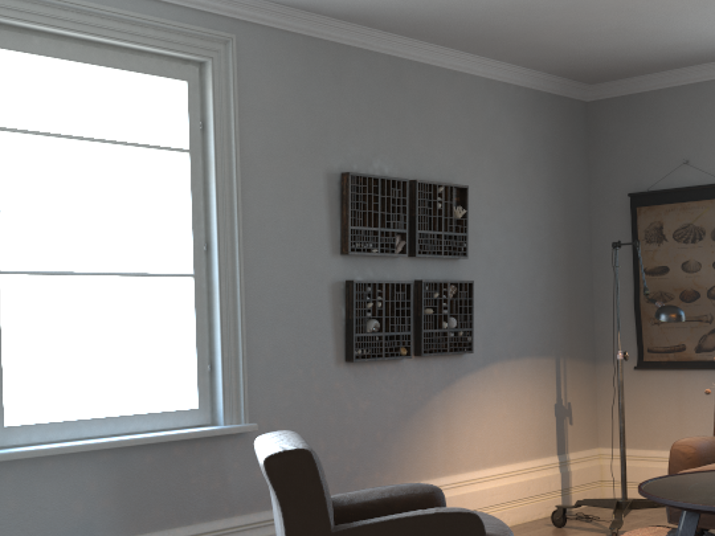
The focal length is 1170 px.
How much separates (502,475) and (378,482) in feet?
3.56

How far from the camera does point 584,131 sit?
7790 millimetres

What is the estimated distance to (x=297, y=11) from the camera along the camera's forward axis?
571 centimetres

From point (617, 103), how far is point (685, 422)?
6.90ft

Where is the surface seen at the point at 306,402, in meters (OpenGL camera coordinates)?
(-0.25, -0.66, -5.70)

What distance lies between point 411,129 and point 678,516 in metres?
2.48

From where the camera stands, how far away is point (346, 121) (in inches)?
238

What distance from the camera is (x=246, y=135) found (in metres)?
5.52

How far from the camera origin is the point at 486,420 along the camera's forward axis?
22.3 feet

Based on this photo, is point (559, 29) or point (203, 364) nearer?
point (203, 364)

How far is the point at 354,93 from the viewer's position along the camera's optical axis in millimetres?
6102

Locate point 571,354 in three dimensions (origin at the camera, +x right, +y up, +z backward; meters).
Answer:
(1.38, -0.55, -7.52)

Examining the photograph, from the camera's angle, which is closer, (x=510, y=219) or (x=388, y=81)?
(x=388, y=81)

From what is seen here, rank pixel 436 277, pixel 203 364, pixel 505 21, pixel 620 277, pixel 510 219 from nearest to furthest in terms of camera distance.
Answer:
pixel 203 364 → pixel 505 21 → pixel 436 277 → pixel 510 219 → pixel 620 277

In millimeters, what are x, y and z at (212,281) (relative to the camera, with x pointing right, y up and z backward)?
(-657, -61, -5338)

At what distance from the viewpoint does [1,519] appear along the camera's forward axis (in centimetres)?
444

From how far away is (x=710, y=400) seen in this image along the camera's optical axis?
7.19 m

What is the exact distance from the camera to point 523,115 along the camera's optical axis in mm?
7260

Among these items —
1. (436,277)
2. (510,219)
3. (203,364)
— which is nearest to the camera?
(203,364)

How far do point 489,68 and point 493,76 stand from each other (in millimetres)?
75

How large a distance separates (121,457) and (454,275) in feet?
8.09

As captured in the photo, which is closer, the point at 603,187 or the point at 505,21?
the point at 505,21

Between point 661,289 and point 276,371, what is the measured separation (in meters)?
2.97
